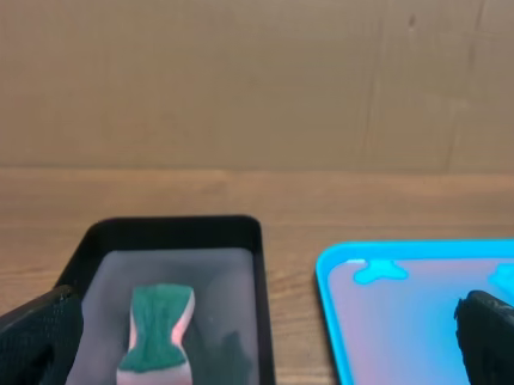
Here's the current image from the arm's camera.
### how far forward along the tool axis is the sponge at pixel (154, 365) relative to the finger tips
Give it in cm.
approx. 12 cm

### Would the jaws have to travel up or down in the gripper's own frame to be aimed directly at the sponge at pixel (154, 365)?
down

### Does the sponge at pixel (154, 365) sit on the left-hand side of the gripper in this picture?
yes

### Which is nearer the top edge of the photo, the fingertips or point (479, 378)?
the fingertips

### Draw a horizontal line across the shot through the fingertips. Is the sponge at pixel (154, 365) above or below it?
below

